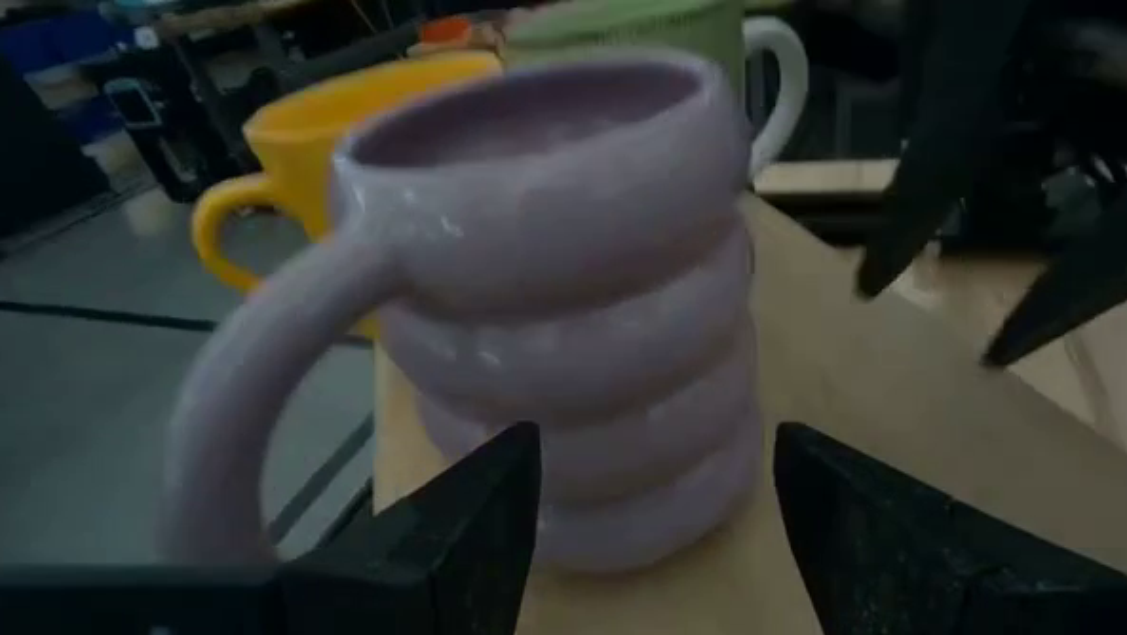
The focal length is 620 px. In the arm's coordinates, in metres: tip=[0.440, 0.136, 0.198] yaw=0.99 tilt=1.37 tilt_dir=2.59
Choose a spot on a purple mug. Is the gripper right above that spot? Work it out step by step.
Purple mug: at (569, 326)
Where the gripper would land: (669, 455)
Offset right in the image ≈ -0.012 m
Offset up in the image ≈ 0.005 m
Image right, in the arm's axes = (cos(yaw), sin(yaw)) = (cos(0.99), sin(0.99)) = (0.549, 0.836)
Image up, in the arm's axes = (-sin(yaw), cos(yaw)) = (-0.836, 0.549)
Move = offset right × image right + offset up × image up = -0.012 × (0.549, 0.836) + 0.005 × (-0.836, 0.549) = (-0.011, -0.007) m
Goal = tip + move = (0.440, 0.136) + (-0.011, -0.007) = (0.429, 0.129) m
Length of the move = √((-0.011)² + (-0.007)²) = 0.013 m
Lined up (within 0.02 m)? 0.013 < 0.02, so yes
